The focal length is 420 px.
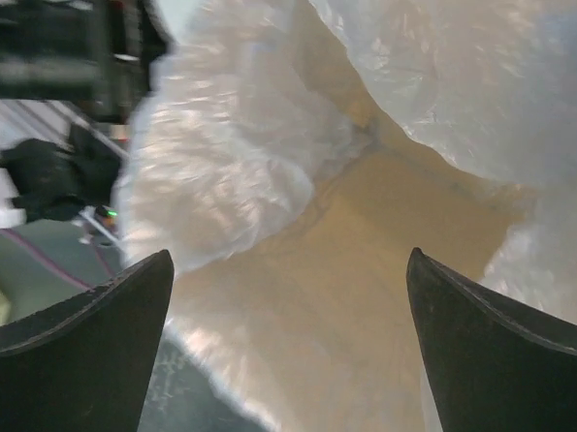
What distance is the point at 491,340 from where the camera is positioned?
87mm

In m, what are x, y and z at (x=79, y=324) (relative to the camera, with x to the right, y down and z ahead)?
(-0.042, 0.022, 0.085)

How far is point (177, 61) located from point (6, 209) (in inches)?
13.86

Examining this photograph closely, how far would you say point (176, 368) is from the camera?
58.5 centimetres

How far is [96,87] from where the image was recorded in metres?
0.25

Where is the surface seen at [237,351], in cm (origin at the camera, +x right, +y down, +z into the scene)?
(-2.5, 6.5, 20.1)

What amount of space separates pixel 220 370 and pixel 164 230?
7.0cm

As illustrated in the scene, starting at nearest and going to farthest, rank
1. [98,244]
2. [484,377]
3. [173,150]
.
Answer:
[484,377] < [173,150] < [98,244]

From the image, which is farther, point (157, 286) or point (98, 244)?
point (98, 244)

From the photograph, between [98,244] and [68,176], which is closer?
[68,176]

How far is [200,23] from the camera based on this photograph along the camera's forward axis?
17.2 cm

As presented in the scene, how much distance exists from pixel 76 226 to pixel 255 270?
490 millimetres

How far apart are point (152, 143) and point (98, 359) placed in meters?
0.10

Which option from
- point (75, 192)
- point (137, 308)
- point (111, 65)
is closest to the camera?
point (137, 308)

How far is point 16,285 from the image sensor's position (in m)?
0.72

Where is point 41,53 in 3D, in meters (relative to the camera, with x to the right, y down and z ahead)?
(-0.145, -0.096, 0.245)

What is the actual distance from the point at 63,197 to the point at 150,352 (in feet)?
1.31

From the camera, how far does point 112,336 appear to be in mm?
99

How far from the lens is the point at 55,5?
250mm

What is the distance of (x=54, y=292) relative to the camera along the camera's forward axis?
0.67m

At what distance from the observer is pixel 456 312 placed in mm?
106

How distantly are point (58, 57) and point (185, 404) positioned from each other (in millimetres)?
496

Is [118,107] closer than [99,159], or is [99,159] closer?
[118,107]
